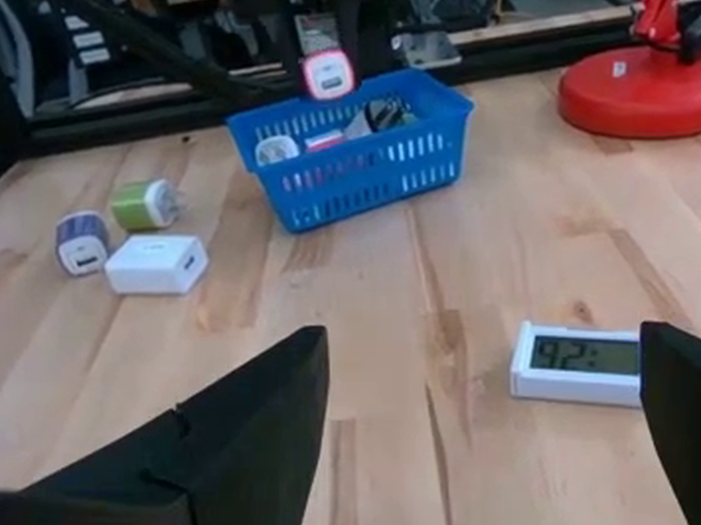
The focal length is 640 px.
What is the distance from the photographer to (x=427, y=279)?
36.5 centimetres

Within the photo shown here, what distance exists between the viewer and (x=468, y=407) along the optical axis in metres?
0.280

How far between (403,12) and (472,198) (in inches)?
10.41

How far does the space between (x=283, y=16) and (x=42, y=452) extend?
278 millimetres

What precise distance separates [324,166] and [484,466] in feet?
0.724

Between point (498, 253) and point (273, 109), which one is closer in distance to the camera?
point (498, 253)

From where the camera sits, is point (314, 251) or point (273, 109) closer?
point (314, 251)

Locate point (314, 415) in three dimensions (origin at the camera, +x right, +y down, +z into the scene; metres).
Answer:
(-0.005, 0.023, 0.097)

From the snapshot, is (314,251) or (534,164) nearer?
(314,251)

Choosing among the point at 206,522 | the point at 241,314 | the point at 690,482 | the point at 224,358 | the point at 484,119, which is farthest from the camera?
the point at 484,119

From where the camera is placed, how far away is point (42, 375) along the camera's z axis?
368 millimetres

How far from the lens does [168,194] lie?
486 millimetres

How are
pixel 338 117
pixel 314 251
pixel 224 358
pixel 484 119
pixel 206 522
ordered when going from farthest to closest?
pixel 484 119
pixel 338 117
pixel 314 251
pixel 224 358
pixel 206 522

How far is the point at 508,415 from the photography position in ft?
0.893

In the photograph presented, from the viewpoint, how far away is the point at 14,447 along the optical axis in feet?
1.068

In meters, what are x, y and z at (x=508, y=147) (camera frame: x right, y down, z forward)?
(0.123, -0.090, 0.486)

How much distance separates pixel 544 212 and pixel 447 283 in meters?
0.091

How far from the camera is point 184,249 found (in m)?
0.406

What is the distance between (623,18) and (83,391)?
600 mm

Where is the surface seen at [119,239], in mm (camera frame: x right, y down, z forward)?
(-162, -17, 484)

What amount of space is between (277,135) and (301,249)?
0.380 feet

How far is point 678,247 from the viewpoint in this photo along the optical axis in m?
0.339

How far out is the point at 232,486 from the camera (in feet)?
0.227
